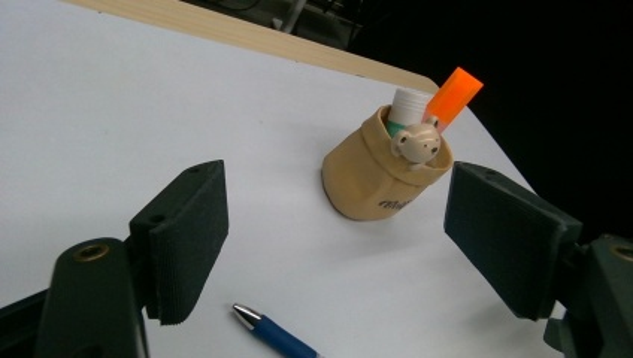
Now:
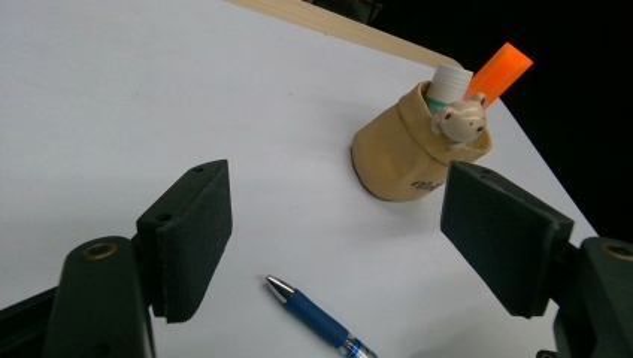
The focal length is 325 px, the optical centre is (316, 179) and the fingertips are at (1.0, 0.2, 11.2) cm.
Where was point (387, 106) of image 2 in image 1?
[352, 130]
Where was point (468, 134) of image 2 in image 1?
[424, 155]
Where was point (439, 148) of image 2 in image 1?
[400, 169]
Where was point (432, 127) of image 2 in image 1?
[391, 149]
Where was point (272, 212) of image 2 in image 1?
[241, 239]
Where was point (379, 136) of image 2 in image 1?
[346, 159]
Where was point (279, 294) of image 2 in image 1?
[247, 321]
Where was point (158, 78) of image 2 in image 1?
[129, 114]
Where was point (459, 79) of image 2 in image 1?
[416, 103]
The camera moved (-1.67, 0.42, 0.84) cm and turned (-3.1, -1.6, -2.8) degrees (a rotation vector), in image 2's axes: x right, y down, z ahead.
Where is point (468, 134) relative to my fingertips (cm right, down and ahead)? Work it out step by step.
Match in image 1: (424, 155)
Lens distortion: small
Without the rotation = (424, 155) rotated by (3.1, 1.6, 2.8) degrees = (436, 143)
Disparity in x = 436 − 468 = -32 px
Pixels from centre = 436 − 316 = 120 px
Depth = (focal length × move right − pixels from centre × move ahead) ÷ disparity = (325 × (-1.67) − 120 × 0.84) ÷ (-32) = (-542.75 − 100.8) ÷ (-32) = -643.55 ÷ (-32) = 20.1 cm
Right of the camera = (x − centre x) × depth ÷ focal length = (468 − 316) × 20.1 ÷ 325 = 9.4 cm
Down from the camera = (y − centre y) × depth ÷ focal length = (134 − 179) × 20.1 ÷ 325 = -2.8 cm
Offset = (right, down, depth) − fingertips = (9.4, -2.8, 20.1) − (1.0, 0.2, 11.2) = (8.4, -3.0, 8.9) cm
Between the fingers? no
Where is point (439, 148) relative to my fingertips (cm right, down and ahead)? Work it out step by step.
Match in image 1: (400, 169)
Lens distortion: small
Without the rotation = (400, 169) rotated by (3.1, 1.6, 2.8) degrees = (411, 156)
Disparity in x = 411 − 439 = -28 px
Pixels from centre = 411 − 316 = 95 px
Depth = (focal length × move right − pixels from centre × move ahead) ÷ disparity = (325 × (-1.67) − 95 × 0.84) ÷ (-28) = (-542.75 − 79.8) ÷ (-28) = -622.55 ÷ (-28) = 22.2 cm
Right of the camera = (x − centre x) × depth ÷ focal length = (439 − 316) × 22.2 ÷ 325 = 8.4 cm
Down from the camera = (y − centre y) × depth ÷ focal length = (148 − 179) × 22.2 ÷ 325 = -2.1 cm
Offset = (right, down, depth) − fingertips = (8.4, -2.1, 22.2) − (1.0, 0.2, 11.2) = (7.4, -2.3, 11.0) cm
Between the fingers? no
